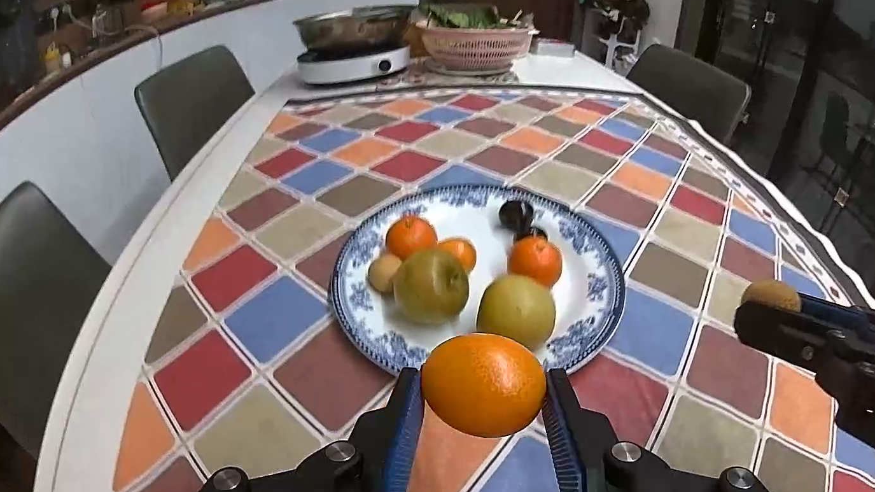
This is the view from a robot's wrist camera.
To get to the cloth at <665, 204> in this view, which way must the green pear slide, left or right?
Right.
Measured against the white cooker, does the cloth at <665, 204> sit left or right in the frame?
Right.
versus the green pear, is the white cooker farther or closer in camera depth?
Farther.
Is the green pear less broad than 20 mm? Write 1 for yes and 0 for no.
0
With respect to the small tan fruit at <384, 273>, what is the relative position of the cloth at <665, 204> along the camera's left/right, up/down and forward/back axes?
274 mm to the right, 80 mm up and 129 mm forward.
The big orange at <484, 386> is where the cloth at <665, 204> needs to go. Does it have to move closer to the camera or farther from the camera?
Closer.
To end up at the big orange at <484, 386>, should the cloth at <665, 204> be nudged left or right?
Left.
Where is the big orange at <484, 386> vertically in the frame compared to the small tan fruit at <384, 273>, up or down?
Down.
